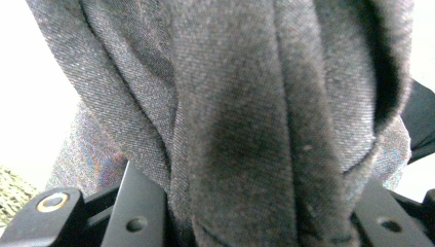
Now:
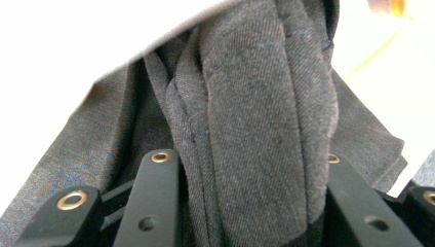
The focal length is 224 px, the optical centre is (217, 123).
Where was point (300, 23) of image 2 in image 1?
out of view
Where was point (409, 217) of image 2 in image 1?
on the gripper
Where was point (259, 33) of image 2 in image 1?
out of view
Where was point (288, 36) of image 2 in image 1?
out of view
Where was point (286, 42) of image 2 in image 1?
out of view
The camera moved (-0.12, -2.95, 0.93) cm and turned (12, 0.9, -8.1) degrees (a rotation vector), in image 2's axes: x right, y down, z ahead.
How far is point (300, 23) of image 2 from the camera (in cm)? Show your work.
Match in image 1: out of view, so can't triangulate
Depth by eye ≈ 5.6 cm
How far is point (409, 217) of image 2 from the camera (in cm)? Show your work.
Match in image 1: it moves with the camera, so can't triangulate
Depth by eye ≈ 6.4 cm
